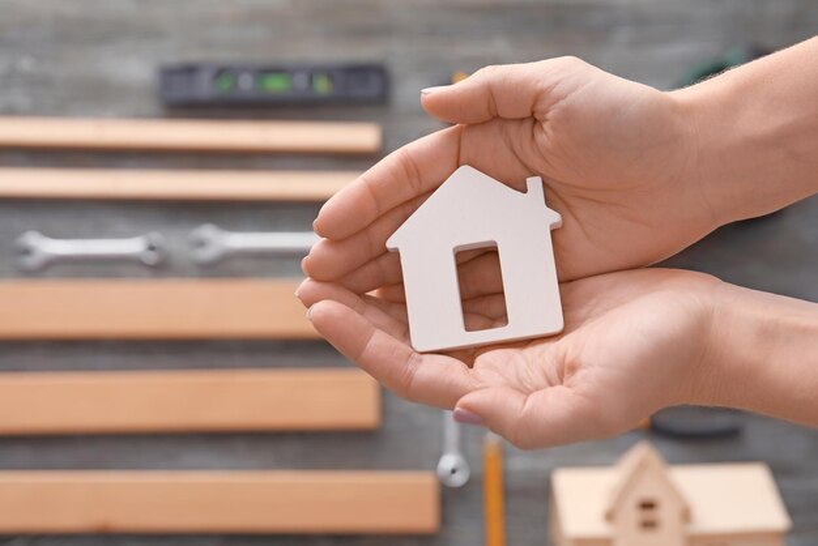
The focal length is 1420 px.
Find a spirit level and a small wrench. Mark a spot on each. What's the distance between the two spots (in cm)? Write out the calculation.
Spirit level: at (272, 84), depth ≈ 122.0 cm
Small wrench: at (88, 250), depth ≈ 121.2 cm
Offset in the image plane ≈ 21.2 cm
Depth offset = 122.0 − 121.2 = 0.8 cm
Total distance = √(offset in the image plane² + depth offset²) = √(21.2² + 0.8²) = 21.2 cm
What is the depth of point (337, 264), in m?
0.883
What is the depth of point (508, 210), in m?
0.895
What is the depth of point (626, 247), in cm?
90.3
